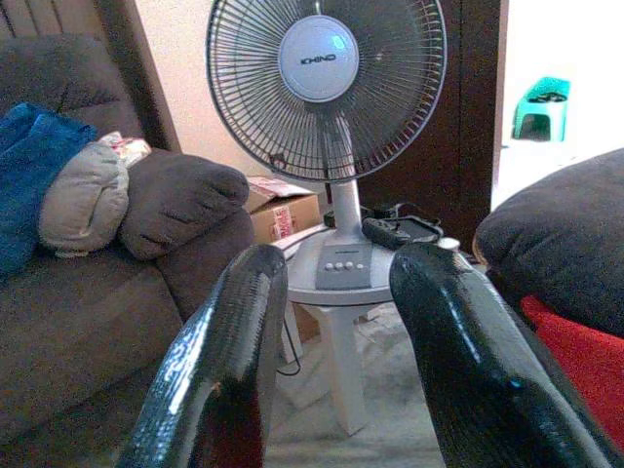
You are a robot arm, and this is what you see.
Query: Tell me the distance from the viewpoint to pixel (253,271). [mm] Reply in plain English.
Result: It's about 78 mm away.
Query: Tell me the distance from the viewpoint to pixel (304,274). [mm] Reply in plain English.
Result: It's about 759 mm away.
Query: Tell me the distance from the viewpoint to pixel (74,261). [mm] Reply in plain English.
Result: It's about 811 mm away.
Query: Tell me the distance from the viewpoint to pixel (586,226). [mm] Reply in plain English.
Result: It's about 404 mm away.
Query: Tell me the distance from the viewpoint to the fan at (328,58). [mm] Reply in plain English.
Result: It's about 517 mm away.
